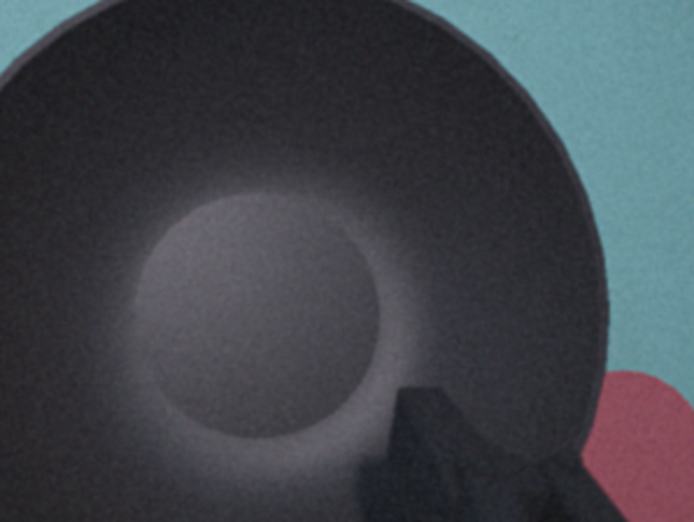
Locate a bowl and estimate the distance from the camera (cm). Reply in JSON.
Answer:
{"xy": [245, 304], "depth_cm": 18.9}

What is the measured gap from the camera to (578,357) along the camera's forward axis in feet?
0.544

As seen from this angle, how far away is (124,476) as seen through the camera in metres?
0.165

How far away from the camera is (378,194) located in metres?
0.200

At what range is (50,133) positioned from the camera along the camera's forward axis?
16.2cm

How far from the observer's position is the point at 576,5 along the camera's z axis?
9.44 inches

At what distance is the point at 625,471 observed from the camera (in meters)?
0.205

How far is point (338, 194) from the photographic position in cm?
20.0
